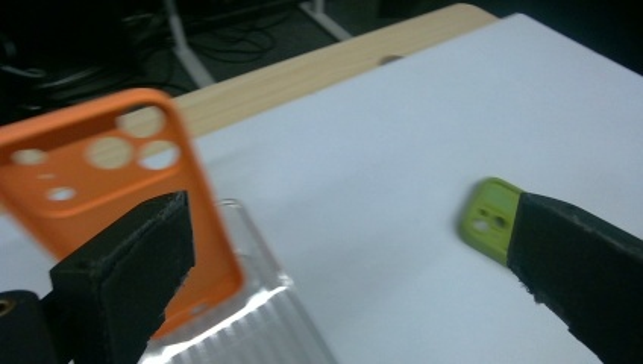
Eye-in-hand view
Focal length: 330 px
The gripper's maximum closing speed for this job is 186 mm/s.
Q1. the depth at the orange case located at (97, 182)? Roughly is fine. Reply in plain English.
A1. Close to 6 inches.

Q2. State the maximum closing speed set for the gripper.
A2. The gripper's maximum closing speed is 186 mm/s.

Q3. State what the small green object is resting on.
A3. The white tabletop

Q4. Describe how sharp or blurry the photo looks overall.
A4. Blurry and out of focus

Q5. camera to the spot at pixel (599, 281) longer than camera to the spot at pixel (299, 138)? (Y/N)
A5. N

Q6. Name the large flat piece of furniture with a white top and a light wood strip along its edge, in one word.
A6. Table

